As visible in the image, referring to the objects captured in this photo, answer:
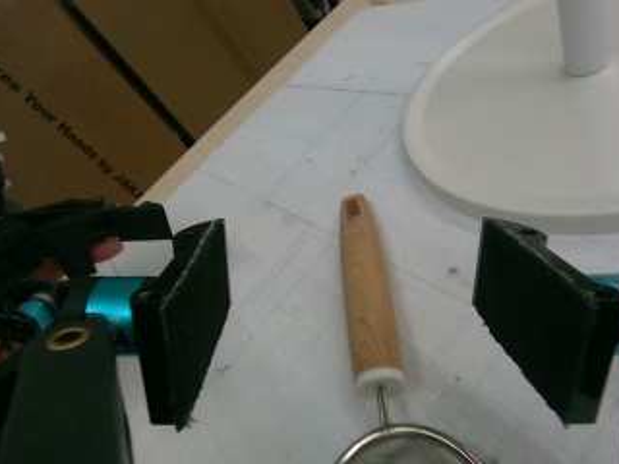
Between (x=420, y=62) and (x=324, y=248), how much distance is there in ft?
0.608

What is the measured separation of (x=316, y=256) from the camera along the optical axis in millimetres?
259

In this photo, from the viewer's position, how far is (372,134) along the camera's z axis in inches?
12.20

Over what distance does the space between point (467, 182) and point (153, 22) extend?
67.48 inches

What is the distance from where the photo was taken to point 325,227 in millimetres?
271

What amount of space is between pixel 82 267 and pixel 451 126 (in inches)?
9.73

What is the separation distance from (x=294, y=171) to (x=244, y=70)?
5.566 ft

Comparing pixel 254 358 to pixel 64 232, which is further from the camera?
pixel 64 232

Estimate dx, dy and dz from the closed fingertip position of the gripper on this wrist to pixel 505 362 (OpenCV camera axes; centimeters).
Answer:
(6.8, 4.5, 5.2)

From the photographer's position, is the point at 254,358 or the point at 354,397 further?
the point at 254,358

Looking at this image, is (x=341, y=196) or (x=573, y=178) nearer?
(x=573, y=178)

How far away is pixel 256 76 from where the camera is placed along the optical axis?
1.905m

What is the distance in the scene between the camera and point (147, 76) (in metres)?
1.647

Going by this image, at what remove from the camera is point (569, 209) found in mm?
179

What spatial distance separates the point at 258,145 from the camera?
392 millimetres

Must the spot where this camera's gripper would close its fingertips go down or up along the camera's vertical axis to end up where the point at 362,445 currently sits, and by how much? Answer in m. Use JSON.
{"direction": "down", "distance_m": 0.075}

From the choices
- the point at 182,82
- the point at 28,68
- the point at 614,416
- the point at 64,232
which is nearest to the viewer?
the point at 614,416

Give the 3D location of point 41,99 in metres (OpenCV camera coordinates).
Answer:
(-0.952, -0.471, 1.482)

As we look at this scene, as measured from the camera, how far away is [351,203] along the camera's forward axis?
0.834 feet

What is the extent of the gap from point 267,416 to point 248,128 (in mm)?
300

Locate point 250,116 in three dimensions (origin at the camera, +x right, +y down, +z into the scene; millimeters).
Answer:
(-62, -121, 443)

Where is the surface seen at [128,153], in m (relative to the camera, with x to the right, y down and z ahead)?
(-0.739, -0.320, 1.711)

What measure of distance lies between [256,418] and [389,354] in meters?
0.080

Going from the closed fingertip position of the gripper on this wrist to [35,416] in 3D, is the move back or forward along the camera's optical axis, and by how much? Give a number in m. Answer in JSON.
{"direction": "back", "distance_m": 0.064}

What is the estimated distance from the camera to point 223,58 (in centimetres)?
178.9

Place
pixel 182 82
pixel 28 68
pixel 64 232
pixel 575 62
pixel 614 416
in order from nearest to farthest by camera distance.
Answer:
pixel 614 416, pixel 575 62, pixel 64 232, pixel 28 68, pixel 182 82

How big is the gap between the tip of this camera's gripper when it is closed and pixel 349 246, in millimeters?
115
